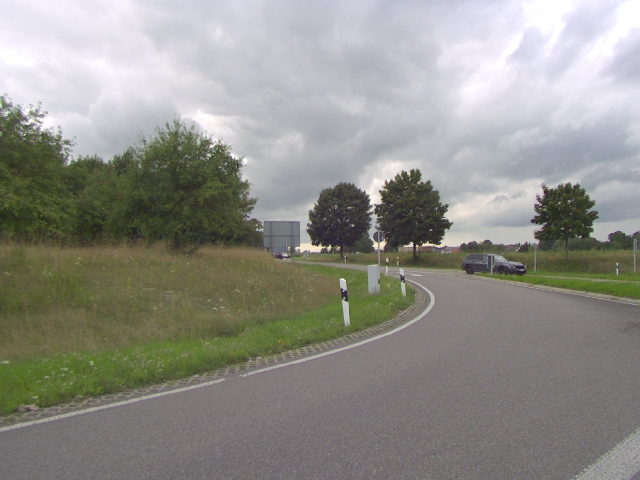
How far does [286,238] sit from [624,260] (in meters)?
34.2

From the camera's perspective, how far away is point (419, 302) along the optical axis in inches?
587

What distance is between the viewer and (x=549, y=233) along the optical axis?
50373 mm

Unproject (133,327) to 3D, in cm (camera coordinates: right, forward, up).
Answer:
(-409, 1025, -186)

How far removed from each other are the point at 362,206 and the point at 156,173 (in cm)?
5168

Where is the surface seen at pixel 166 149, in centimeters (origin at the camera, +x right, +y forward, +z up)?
(-734, 2257, 415)

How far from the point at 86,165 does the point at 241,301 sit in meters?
40.0

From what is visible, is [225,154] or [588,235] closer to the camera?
[225,154]

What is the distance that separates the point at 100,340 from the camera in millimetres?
9449

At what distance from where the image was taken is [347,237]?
6949cm

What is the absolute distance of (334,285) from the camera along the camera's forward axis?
2436 centimetres

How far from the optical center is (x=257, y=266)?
22.6 m

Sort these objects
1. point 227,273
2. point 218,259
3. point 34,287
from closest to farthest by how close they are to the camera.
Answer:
point 34,287
point 227,273
point 218,259

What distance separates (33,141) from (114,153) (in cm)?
3120

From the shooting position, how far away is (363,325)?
10.5 meters

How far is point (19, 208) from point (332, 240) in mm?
56447

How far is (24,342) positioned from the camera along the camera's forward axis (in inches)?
309

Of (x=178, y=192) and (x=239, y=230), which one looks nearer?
(x=178, y=192)

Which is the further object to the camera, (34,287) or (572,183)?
(572,183)

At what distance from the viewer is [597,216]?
160ft

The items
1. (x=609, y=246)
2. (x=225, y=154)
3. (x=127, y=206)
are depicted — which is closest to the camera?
(x=127, y=206)

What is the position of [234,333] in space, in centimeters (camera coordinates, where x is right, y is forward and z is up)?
(-200, 1103, -210)

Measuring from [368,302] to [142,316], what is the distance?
21.5 ft
